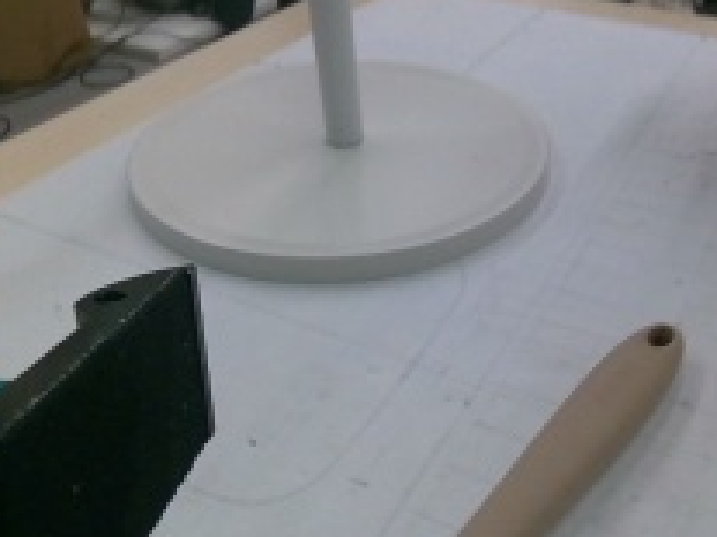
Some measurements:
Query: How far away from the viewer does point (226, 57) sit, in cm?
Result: It's about 56 cm away.
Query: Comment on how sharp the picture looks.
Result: Slightly blurry and grainy.
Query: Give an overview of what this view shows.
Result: A pale, marked work surface with a light wooden edge holds a light grey stand and a tan handle with a hole near its end. A dark gripper part reaches in from the lower left. Cables and a brown object are visible in the background beyond the surface.
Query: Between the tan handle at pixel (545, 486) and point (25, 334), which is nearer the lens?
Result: It's the tan handle at pixel (545, 486).
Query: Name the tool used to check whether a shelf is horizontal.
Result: A spirit level.
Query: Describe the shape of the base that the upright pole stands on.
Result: It is a flat, round disc.
